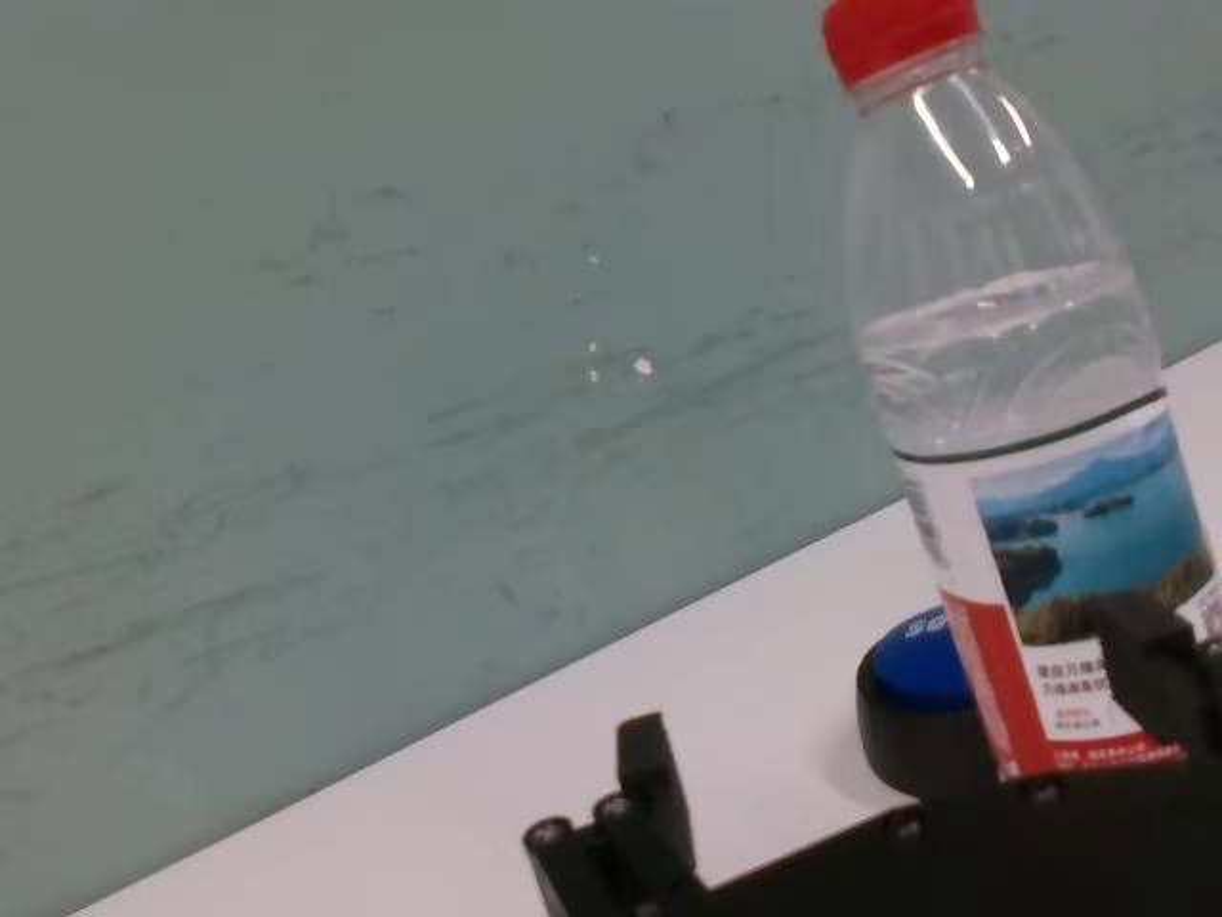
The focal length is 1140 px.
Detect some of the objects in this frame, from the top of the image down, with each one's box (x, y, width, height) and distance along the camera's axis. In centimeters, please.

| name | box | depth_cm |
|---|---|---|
| clear plastic water bottle | [825, 0, 395, 776] | 24.1 |
| blue and black round object | [857, 608, 142, 191] | 34.6 |

